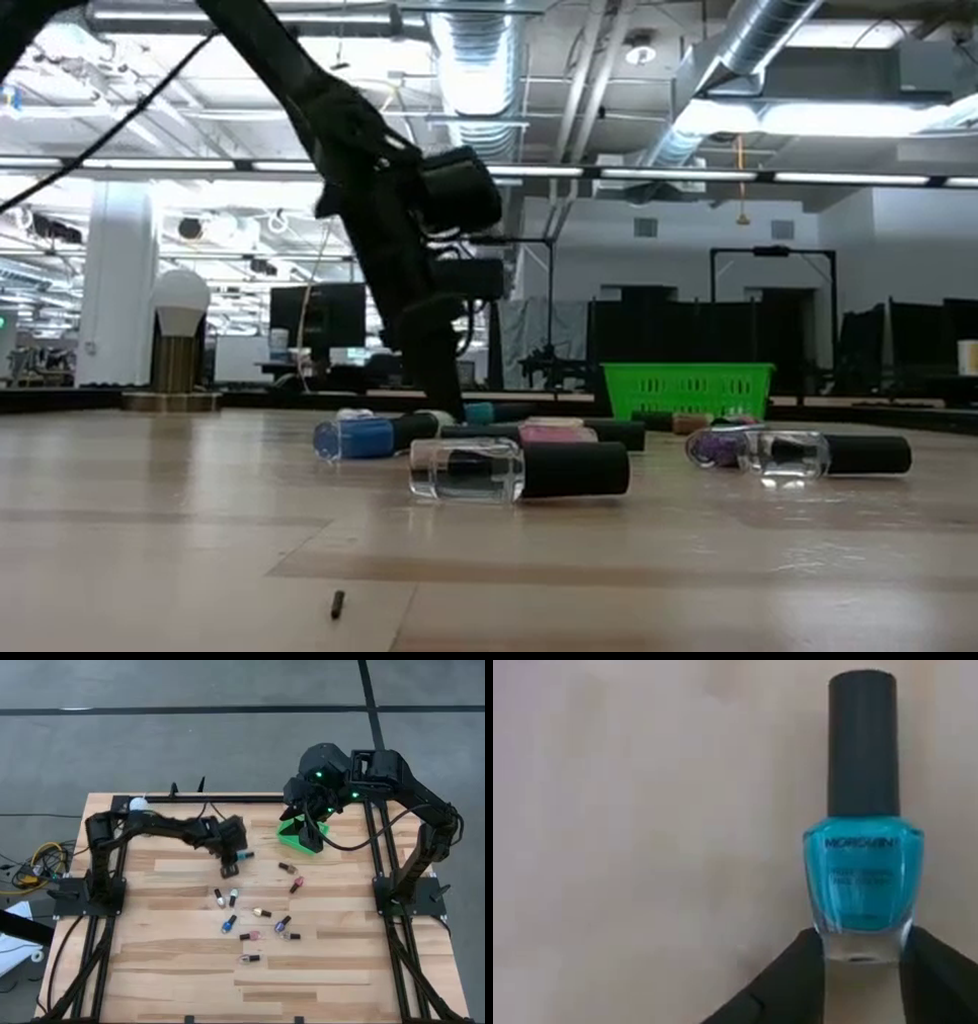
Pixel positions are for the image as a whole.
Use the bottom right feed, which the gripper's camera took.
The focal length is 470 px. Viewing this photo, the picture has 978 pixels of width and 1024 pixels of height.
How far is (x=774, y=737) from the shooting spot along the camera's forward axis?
0.397 feet

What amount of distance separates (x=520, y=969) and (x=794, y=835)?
2.99 inches

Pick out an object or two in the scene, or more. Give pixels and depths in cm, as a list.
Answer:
- teal bottle (861,872): 9.9 cm

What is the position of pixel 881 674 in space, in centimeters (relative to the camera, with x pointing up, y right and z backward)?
(3.9, 3.4, -10.7)

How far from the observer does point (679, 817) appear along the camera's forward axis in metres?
0.123

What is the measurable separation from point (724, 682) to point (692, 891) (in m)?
0.054

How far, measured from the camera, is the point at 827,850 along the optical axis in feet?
0.335

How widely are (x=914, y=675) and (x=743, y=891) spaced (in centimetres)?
7.0

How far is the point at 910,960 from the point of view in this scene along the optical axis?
88 mm

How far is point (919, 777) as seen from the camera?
11.3 centimetres

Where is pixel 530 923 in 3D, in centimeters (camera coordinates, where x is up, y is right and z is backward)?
(-2.1, -5.0, -12.8)

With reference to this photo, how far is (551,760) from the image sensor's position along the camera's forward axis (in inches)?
5.18

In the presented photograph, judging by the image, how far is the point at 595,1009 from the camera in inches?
4.80

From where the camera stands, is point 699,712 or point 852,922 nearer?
point 852,922

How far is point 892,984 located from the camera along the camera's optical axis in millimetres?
109

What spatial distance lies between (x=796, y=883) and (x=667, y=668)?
0.212ft

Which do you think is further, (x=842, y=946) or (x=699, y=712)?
(x=699, y=712)
